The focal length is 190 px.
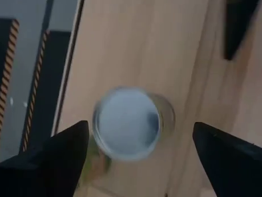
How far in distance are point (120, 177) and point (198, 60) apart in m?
0.21

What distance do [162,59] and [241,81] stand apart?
0.12 m

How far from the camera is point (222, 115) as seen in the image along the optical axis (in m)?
0.27

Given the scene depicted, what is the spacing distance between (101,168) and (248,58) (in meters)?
0.26

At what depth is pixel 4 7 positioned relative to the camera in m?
1.67

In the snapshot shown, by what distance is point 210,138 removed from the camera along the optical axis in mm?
90

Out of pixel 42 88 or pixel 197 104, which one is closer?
pixel 197 104

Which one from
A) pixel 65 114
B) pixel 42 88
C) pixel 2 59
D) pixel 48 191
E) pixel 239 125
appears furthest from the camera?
pixel 2 59

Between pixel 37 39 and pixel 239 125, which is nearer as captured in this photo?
pixel 239 125

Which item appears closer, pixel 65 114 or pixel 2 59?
pixel 65 114

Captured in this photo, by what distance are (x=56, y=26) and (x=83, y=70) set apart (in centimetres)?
134.9

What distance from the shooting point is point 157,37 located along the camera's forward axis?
0.857 ft

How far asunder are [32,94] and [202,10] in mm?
1530

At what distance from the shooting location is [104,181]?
0.907ft

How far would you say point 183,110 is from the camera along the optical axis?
0.24m

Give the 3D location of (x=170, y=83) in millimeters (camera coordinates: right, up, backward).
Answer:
(53, 20, -252)

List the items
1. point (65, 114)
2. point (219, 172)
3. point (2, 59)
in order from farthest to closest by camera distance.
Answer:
point (2, 59), point (65, 114), point (219, 172)

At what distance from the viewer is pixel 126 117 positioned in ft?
0.55

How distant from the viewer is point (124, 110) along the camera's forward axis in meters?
0.17

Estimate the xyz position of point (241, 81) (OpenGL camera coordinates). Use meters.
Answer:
(0.156, 0.025, -0.262)

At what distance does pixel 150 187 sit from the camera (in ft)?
0.83

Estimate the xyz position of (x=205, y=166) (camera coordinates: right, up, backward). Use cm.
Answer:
(3.9, -3.5, -9.6)

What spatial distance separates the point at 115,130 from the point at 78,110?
146mm
